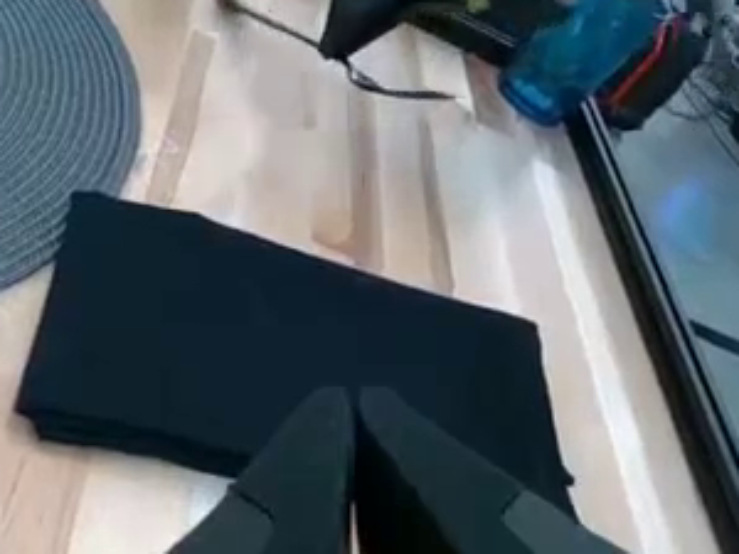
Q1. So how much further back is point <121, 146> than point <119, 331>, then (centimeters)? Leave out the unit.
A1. 8.6

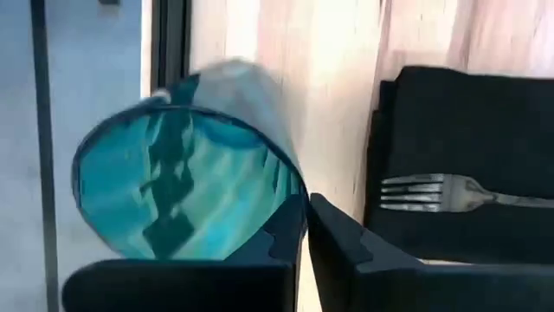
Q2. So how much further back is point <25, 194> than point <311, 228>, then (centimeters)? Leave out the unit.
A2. 107.9

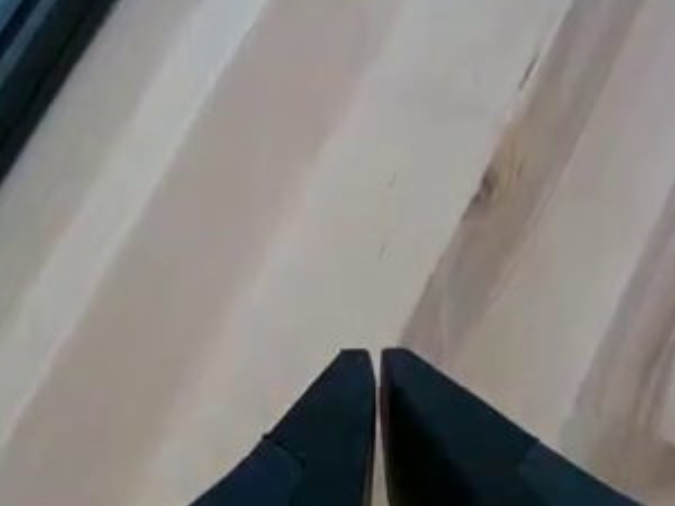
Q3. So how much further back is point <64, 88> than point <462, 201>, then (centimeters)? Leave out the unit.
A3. 4.6

